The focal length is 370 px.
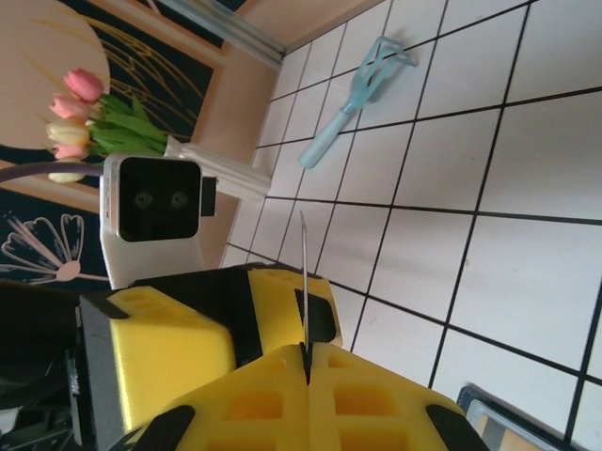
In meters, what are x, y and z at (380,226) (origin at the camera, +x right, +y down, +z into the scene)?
(0.088, -0.003, 0.411)

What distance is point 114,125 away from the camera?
0.517 meters

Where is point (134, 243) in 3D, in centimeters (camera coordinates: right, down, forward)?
(-8.5, 0.7, 18.8)

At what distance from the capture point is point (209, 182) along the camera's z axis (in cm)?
20.4

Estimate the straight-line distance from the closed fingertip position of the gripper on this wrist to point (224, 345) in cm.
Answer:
3.2

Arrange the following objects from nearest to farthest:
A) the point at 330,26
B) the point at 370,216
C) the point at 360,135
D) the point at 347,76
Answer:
the point at 370,216, the point at 360,135, the point at 347,76, the point at 330,26

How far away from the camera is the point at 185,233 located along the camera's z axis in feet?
0.655

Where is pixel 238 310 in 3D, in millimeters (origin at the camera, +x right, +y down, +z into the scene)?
(-33, 43, 197)

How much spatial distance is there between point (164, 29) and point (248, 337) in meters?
0.721

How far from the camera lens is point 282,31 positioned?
0.733 meters

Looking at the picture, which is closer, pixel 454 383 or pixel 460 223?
pixel 454 383

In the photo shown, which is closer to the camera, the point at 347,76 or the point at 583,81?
the point at 583,81

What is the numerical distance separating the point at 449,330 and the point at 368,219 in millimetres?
159

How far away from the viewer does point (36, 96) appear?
0.618 m

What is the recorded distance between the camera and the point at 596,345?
231mm

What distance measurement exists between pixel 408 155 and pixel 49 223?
0.608m

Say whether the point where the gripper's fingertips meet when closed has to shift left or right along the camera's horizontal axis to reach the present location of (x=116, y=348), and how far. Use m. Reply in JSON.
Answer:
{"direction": "left", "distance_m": 0.059}

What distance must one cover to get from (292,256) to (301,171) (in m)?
0.138

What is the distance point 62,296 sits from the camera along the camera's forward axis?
0.221m

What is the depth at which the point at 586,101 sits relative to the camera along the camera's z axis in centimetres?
27.3

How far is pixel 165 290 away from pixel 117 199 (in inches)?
1.93

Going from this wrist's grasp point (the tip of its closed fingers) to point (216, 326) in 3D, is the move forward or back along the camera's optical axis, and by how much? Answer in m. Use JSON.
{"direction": "forward", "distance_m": 0.023}

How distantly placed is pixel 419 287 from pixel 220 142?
566 millimetres

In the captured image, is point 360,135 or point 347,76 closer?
point 360,135

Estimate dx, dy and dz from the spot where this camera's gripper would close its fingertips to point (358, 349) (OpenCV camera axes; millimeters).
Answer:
(59, 92, 296)

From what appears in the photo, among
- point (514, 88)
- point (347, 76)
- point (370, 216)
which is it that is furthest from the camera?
point (347, 76)

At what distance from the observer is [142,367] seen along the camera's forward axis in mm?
112
